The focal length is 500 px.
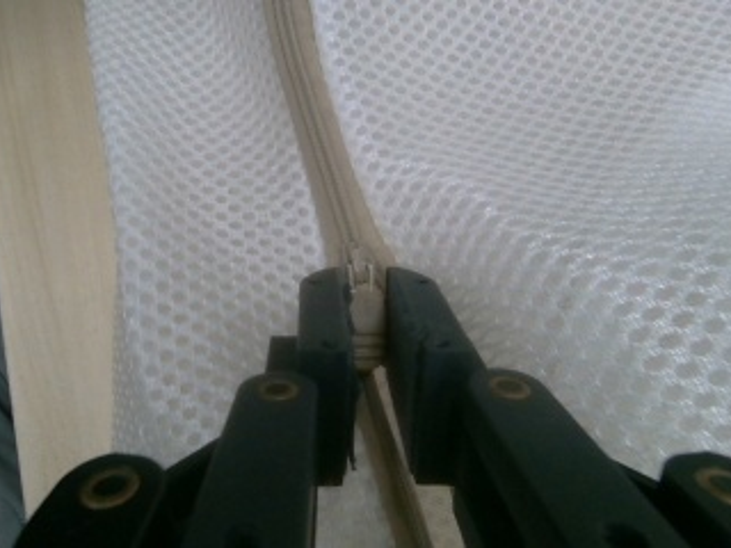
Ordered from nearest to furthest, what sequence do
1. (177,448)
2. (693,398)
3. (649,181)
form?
(177,448) → (693,398) → (649,181)

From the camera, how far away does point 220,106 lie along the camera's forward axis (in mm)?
145

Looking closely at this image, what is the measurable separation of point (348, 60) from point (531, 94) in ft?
0.178

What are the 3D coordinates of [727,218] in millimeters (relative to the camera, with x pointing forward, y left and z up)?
(131, -89, 14)

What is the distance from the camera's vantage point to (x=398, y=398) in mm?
82

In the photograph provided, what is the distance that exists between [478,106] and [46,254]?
0.137 m

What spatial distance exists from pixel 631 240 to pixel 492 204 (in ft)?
0.116

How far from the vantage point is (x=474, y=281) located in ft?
0.424

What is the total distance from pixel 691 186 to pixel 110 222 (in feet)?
0.531

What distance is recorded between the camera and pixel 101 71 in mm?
148

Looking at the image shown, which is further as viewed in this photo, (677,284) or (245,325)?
(677,284)

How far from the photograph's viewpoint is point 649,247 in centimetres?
13.1

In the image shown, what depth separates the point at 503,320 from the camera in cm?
12.1

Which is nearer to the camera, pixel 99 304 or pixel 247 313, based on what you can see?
pixel 247 313

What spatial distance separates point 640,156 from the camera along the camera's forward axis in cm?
14.3

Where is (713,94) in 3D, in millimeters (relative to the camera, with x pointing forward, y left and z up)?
(145, -95, 49)

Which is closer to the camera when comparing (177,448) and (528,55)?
(177,448)

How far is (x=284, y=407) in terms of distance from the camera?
0.062 meters

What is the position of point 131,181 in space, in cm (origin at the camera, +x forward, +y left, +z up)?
(13.7, 6.7, 2.7)

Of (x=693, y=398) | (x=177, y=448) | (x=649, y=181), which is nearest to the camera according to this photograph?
(x=177, y=448)

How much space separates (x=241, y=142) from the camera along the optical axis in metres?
0.139

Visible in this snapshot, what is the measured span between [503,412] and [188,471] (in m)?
0.039

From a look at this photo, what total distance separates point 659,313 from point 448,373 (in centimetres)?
7.8
